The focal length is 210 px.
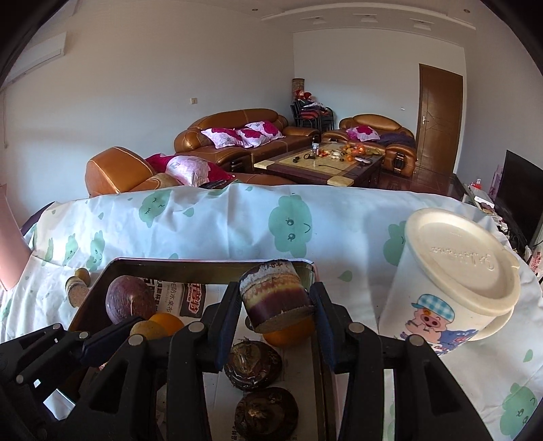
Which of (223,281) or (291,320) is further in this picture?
(223,281)

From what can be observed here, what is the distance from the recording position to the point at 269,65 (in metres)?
2.943

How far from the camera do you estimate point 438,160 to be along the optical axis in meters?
2.852

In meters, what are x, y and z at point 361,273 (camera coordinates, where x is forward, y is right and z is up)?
(0.191, 0.087, -0.040)

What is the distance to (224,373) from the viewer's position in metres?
0.125

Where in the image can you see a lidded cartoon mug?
(455, 275)

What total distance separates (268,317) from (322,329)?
0.085 feet

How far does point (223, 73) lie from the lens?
235.4cm

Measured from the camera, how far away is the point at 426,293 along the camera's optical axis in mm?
85

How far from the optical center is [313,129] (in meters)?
3.196

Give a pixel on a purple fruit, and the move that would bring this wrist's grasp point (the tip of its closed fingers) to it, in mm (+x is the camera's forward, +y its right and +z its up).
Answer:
[128,302], offset (-2, -114, -17)

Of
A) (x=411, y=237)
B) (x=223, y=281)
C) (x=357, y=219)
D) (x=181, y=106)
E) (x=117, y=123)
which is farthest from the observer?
(x=181, y=106)

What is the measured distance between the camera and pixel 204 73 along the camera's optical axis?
6.961ft

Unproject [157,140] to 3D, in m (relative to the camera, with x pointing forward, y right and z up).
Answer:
(2.068, -1.410, 1.133)

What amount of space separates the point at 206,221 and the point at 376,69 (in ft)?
14.256

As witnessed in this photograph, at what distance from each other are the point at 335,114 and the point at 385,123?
110.0 centimetres

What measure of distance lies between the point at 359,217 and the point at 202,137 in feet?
7.981

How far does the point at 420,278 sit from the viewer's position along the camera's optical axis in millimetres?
88

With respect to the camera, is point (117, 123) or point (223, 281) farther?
point (117, 123)
